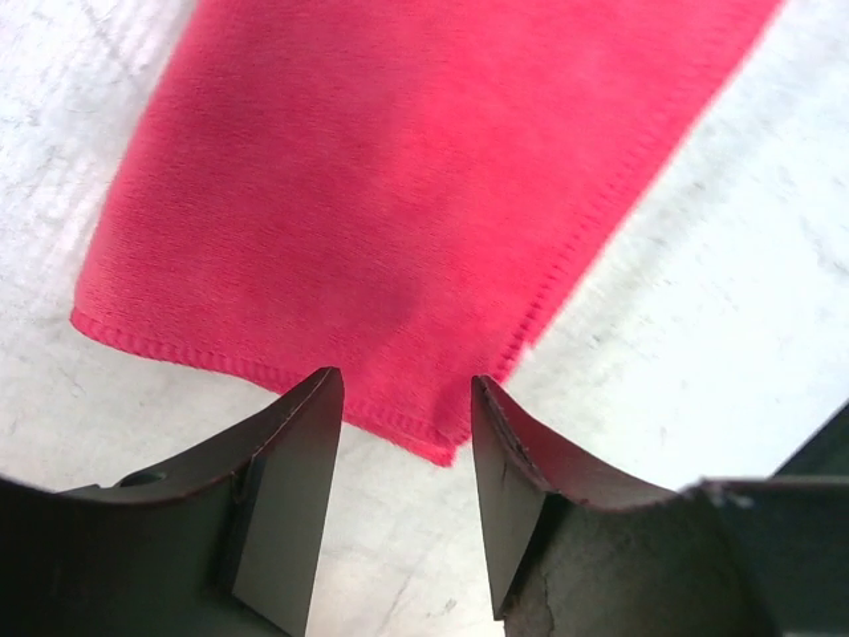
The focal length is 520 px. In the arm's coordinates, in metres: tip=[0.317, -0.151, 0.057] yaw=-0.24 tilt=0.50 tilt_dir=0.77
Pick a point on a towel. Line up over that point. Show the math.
Towel: at (373, 189)
Where the gripper would land: (378, 326)
Error right in the image ≈ 0.000 m
Error up in the image ≈ 0.047 m
Image right, in the arm's axes = (cos(yaw), sin(yaw)) = (cos(-0.24), sin(-0.24)) = (0.971, -0.238)
Image up, in the arm's axes = (-sin(yaw), cos(yaw)) = (0.238, 0.971)
Move = error right × image right + error up × image up = 0.000 × (0.971, -0.238) + 0.047 × (0.238, 0.971) = (0.011, 0.046) m
New position = tip + move = (0.317, -0.151) + (0.011, 0.046) = (0.328, -0.105) m
Length of the move = √(0.011² + 0.046²) = 0.047 m
Lined up before the move (within 0.02 m)? 0.047 ≥ 0.02, so no
